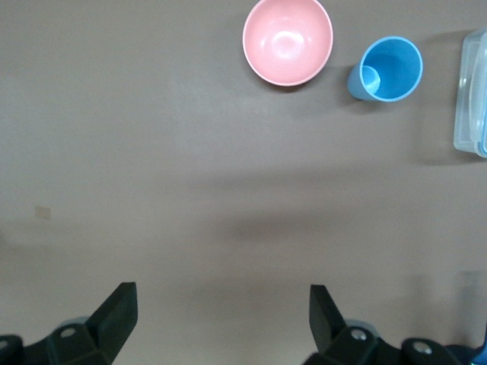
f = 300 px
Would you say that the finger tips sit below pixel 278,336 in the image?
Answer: no
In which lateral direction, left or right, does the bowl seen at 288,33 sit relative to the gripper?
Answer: right
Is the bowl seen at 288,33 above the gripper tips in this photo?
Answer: yes
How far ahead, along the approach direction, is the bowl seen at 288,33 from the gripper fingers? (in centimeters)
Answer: 34.5
